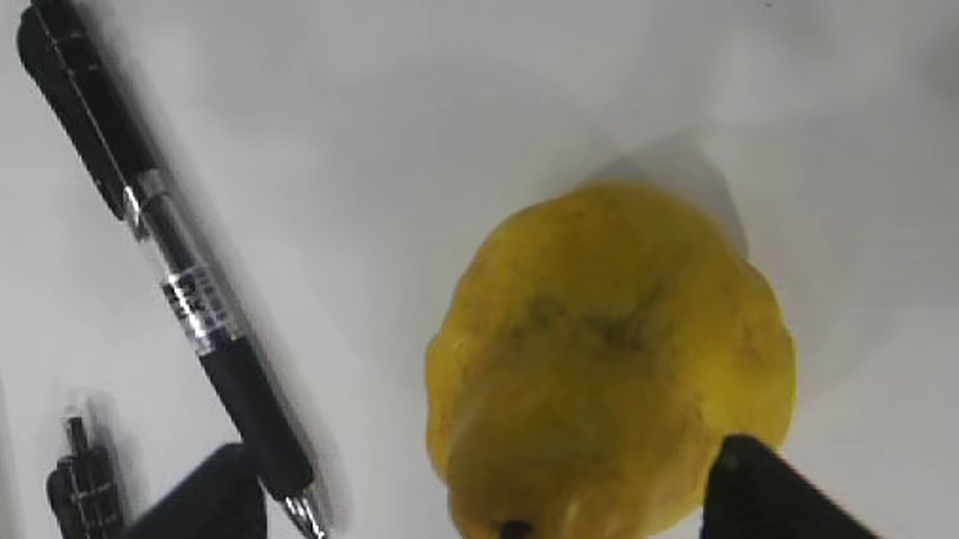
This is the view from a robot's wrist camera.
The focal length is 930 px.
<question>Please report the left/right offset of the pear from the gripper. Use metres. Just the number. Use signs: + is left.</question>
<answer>-0.021</answer>
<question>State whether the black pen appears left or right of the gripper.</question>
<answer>left</answer>
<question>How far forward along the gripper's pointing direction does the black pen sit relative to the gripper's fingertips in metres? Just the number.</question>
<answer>0.098</answer>
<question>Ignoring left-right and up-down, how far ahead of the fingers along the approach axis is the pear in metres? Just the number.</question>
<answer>0.028</answer>
